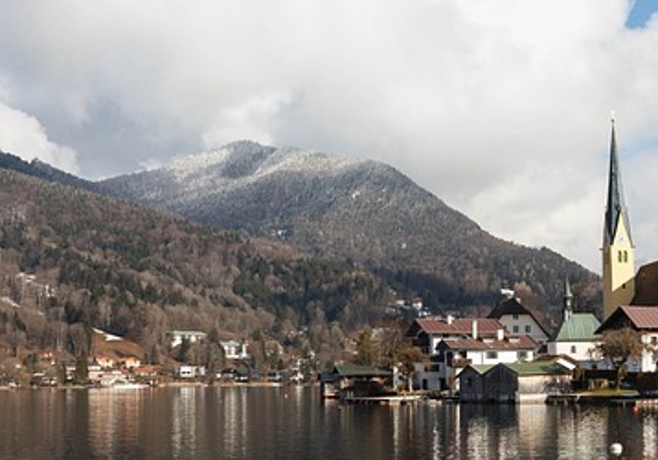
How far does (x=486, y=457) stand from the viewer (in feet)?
233

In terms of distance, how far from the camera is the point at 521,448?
252ft

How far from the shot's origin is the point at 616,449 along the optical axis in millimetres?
67849

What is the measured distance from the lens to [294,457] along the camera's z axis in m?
73.5
